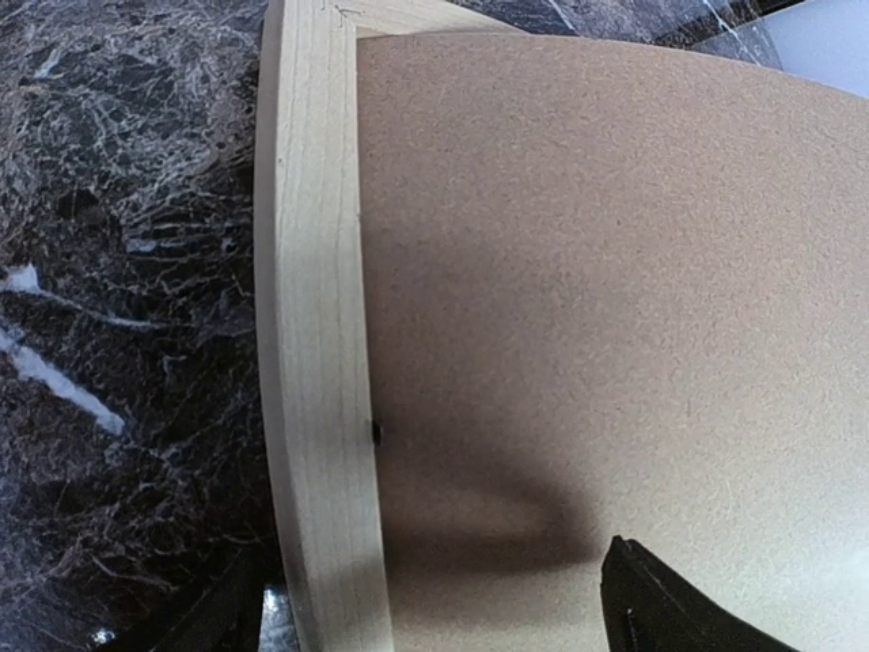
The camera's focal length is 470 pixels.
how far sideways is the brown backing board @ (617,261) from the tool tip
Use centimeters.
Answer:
For the brown backing board @ (617,261): 4.3 cm right.
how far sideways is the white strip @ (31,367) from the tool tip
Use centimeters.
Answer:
For the white strip @ (31,367): 8.9 cm left.
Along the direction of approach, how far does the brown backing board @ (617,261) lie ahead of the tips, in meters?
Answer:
Approximately 0.038 m.
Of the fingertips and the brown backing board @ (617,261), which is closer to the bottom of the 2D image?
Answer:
The fingertips are nearer the bottom of the 2D image than the brown backing board @ (617,261).
